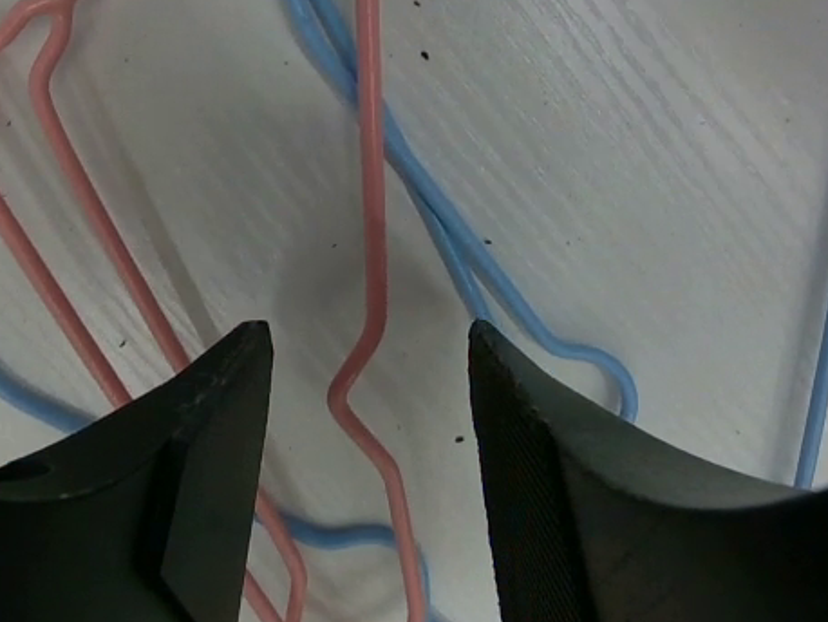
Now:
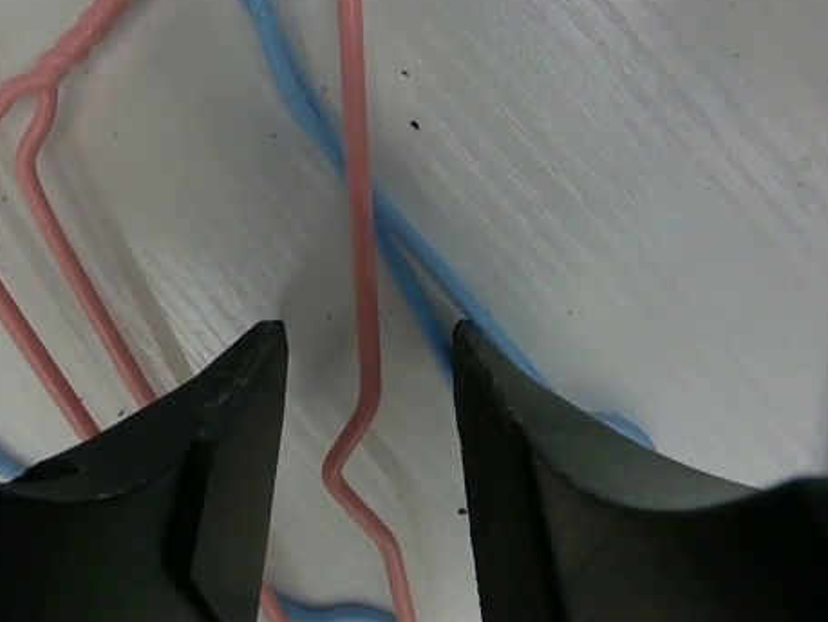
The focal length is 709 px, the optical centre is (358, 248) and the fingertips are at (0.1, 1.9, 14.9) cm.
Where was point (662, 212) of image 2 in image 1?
[657, 146]
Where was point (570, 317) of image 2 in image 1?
[566, 248]
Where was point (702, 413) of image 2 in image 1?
[682, 345]
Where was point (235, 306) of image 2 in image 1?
[247, 237]
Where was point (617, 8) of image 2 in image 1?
out of view
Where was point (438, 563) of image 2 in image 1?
[437, 491]
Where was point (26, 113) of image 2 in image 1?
[40, 33]
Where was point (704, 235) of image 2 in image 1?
[695, 169]
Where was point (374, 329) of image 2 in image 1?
[381, 265]
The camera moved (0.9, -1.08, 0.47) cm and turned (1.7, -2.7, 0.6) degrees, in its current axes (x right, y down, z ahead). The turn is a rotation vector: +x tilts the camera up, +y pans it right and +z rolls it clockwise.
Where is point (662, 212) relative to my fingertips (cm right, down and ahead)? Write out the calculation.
In image 1: (657, 146)
Lens distortion: small
Without the rotation = (657, 146) rotated by (-1.7, 2.7, -0.6) degrees = (695, 162)
Shift in y = 162 - 212 = -50 px
Pixels from centre = 162 - 248 = -86 px
Depth = (focal length * move down - pixels from centre * move ahead) / shift = (709 * (-1.08) - (-86) * 0.47) / (-50) = (-765.72 - (-40.42)) / (-50) = -725.3 / (-50) = 14.5 cm
Right of the camera = (x - centre x) * depth / focal length = (662 - 358) * 14.5 / 709 = 6.2 cm
Down from the camera = (y - centre y) * depth / focal length = (212 - 248) * 14.5 / 709 = -0.7 cm
Offset = (right, down, depth) - fingertips = (6.2, -0.7, 14.5) - (0.1, 1.9, 14.9) = (6.1, -2.6, -0.4) cm
Would closing now pinch that exact spot? no
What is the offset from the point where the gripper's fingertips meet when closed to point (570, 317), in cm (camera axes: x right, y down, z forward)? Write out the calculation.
In image 1: (566, 248)
Lens distortion: small
Without the rotation = (566, 248) rotated by (-1.7, 2.7, -0.6) degrees = (603, 267)
Shift in y = 267 - 317 = -50 px
Pixels from centre = 267 - 248 = 19 px
Depth = (focal length * move down - pixels from centre * move ahead) / shift = (709 * (-1.08) - 19 * 0.47) / (-50) = (-765.72 - 8.93) / (-50) = -774.65 / (-50) = 15.5 cm
Right of the camera = (x - centre x) * depth / focal length = (570 - 358) * 15.5 / 709 = 4.6 cm
Down from the camera = (y - centre y) * depth / focal length = (317 - 248) * 15.5 / 709 = 1.5 cm
Offset = (right, down, depth) - fingertips = (4.6, 1.5, 15.5) - (0.1, 1.9, 14.9) = (4.5, -0.4, 0.6) cm
Would closing now pinch that exact spot? maybe
